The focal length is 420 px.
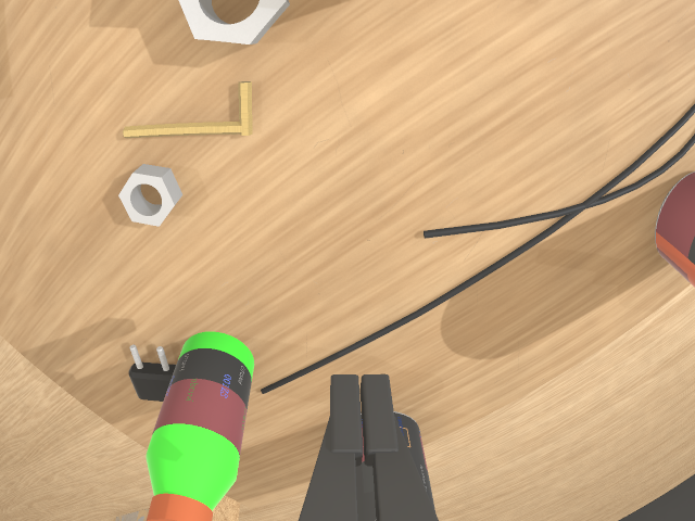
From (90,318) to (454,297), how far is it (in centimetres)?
22.6

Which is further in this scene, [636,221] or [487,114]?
[636,221]

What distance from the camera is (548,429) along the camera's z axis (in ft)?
4.442

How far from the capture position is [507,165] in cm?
19.5

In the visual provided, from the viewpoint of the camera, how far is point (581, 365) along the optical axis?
117.9cm

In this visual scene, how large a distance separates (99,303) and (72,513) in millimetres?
2493

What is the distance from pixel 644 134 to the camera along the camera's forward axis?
0.187 metres

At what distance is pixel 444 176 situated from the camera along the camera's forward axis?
197mm

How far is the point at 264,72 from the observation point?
0.167 meters

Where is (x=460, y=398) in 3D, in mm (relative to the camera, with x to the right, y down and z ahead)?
(83, 100, 284)

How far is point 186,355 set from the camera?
225mm

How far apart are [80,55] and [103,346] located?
184mm

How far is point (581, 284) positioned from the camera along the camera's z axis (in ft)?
0.778

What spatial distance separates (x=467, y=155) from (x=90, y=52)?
7.38 inches

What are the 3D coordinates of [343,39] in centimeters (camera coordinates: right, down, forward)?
(-0.1, -9.4, 16.2)

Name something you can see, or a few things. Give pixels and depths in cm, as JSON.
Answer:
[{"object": "nut", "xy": [140, 203], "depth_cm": 18.8}, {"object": "charger", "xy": [151, 376], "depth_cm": 24.0}, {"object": "hex key", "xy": [202, 127], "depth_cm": 17.3}, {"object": "bottle", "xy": [200, 429], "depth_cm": 17.9}]
